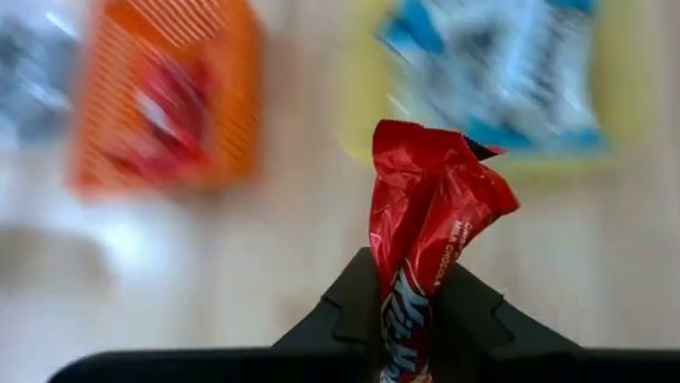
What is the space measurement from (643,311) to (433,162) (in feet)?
0.562

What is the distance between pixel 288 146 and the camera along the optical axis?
0.271 metres

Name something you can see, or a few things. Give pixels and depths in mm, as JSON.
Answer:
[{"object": "red-wrapped candy bar", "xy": [426, 237], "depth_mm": 79}]

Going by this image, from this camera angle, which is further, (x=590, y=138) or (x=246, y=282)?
(x=246, y=282)

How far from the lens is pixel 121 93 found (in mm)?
295

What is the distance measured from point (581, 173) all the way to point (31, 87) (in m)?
0.430

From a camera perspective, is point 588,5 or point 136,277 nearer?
point 588,5

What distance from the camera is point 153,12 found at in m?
0.302

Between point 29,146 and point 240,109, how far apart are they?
23.8cm

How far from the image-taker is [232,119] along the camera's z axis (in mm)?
243

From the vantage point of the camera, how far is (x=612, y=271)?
7.40 inches

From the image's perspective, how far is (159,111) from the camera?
10.28 inches

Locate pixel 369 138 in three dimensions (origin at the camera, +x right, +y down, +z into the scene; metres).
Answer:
(0.019, -0.033, 0.250)

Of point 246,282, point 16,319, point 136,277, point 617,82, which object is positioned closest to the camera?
point 617,82

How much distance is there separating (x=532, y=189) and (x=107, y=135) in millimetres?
274

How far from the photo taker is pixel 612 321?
0.183 metres

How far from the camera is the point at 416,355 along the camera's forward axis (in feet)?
0.278

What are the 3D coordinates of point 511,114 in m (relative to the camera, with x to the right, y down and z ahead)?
(0.088, -0.040, 0.201)
